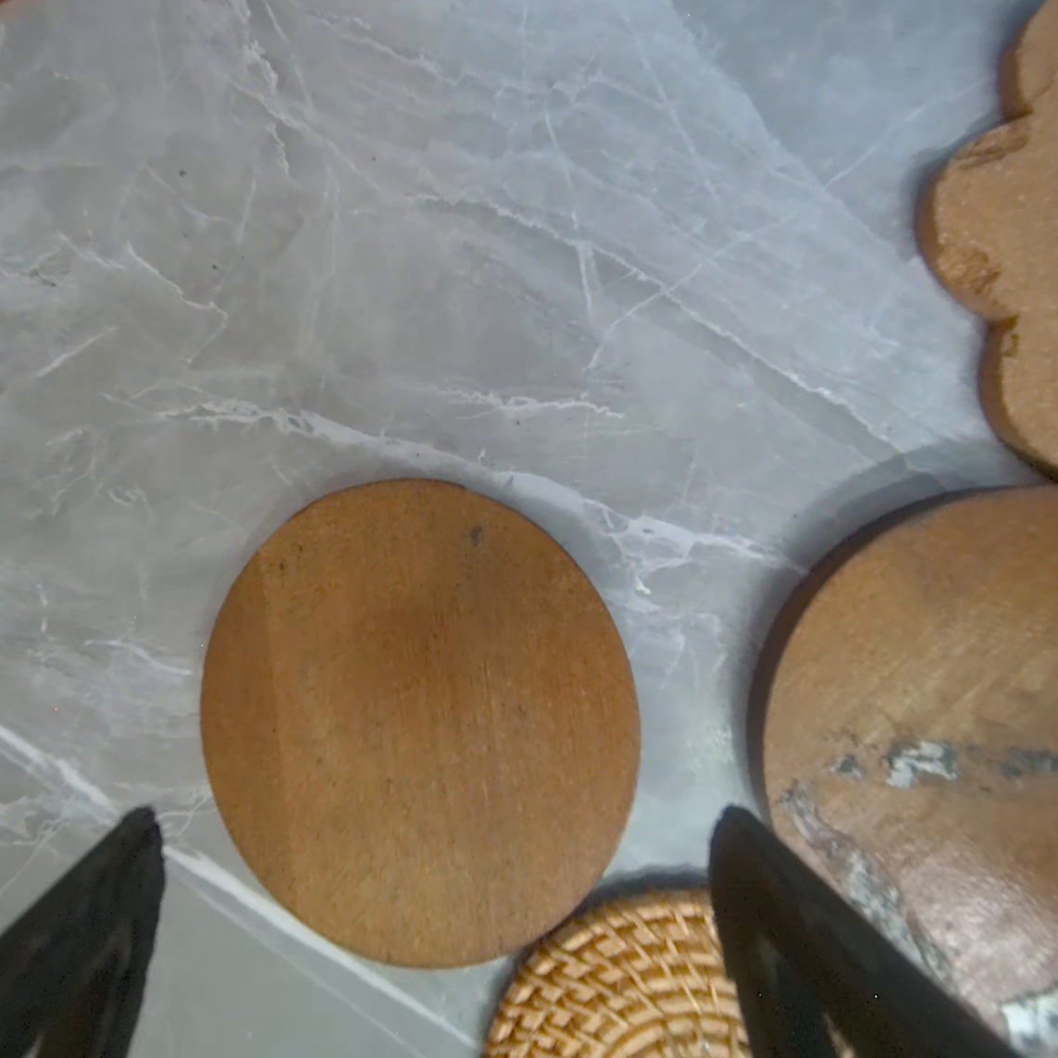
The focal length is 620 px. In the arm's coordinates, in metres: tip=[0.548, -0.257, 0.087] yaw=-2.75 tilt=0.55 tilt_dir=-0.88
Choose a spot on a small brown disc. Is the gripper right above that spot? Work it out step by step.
Small brown disc: at (416, 726)
Spot straight below the gripper: (473, 733)
Offset right in the picture ≈ -0.014 m
Offset up in the picture ≈ 0.000 m
Picture right, in the arm's axes = (cos(yaw), sin(yaw)) = (cos(-2.75), sin(-2.75)) = (-0.924, -0.382)
Picture up, in the arm's axes = (-sin(yaw), cos(yaw)) = (0.382, -0.924)
Move = offset right × picture right + offset up × picture up = -0.014 × (-0.924, -0.382) + 0.000 × (0.382, -0.924) = (0.013, 0.005) m
Goal = tip + move = (0.548, -0.257) + (0.013, 0.005) = (0.561, -0.252) m
Length of the move = √(0.013² + 0.005²) = 0.014 m
Lined up (within 0.02 m)? 0.014 < 0.02, so yes
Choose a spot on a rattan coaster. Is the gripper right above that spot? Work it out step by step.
Rattan coaster: at (611, 987)
Spot straight below the gripper: (473, 733)
Offset right in the picture ≈ 0.032 m
Offset up in the picture ≈ -0.056 m
Picture right, in the arm's axes = (cos(yaw), sin(yaw)) = (cos(-2.75), sin(-2.75)) = (-0.924, -0.382)
Picture up, in the arm's axes = (-sin(yaw), cos(yaw)) = (0.382, -0.924)
Move = offset right × picture right + offset up × picture up = 0.032 × (-0.924, -0.382) + (-0.056) × (0.382, -0.924) = (-0.051, 0.040) m
Goal = tip + move = (0.548, -0.257) + (-0.051, 0.040) = (0.497, -0.217) m
Length of the move = √((-0.051)² + 0.040²) = 0.065 m
Lined up (within 0.02 m)? 0.065 ≥ 0.02, so no
